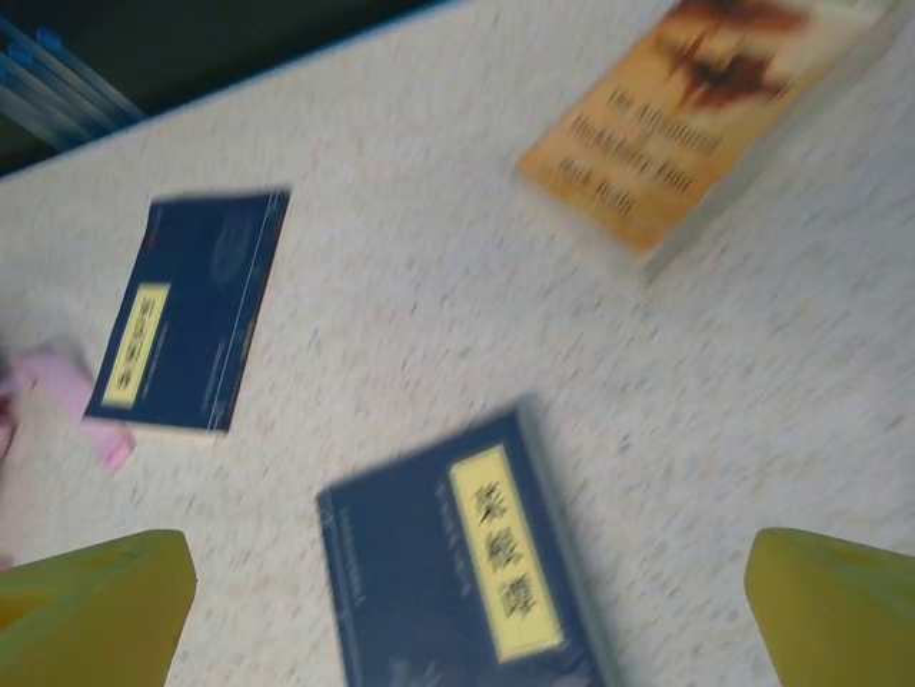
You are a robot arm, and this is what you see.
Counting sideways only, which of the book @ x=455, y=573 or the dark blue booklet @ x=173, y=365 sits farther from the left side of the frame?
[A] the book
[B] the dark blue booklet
[A]
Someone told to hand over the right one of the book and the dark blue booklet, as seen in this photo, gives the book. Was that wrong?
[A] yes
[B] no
[B]
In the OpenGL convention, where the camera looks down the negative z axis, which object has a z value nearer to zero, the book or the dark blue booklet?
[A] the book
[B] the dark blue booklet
[A]
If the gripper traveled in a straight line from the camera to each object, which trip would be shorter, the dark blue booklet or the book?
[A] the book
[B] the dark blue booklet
[A]
